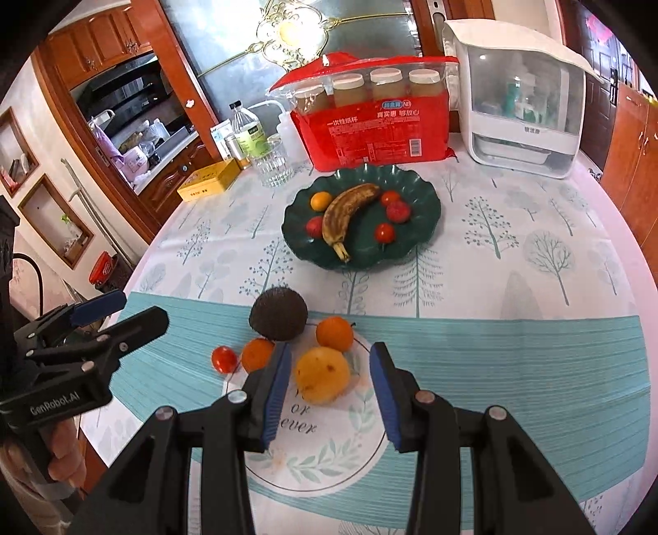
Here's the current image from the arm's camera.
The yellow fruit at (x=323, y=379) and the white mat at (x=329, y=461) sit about 9.1 centimeters from each other.
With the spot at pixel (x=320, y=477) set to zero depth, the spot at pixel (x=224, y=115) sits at 39.5 centimeters.
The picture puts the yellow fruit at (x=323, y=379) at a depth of 20.8 centimeters.
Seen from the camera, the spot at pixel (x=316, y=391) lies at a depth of 20.7 centimeters.
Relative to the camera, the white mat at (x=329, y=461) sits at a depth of 20.2 centimeters.
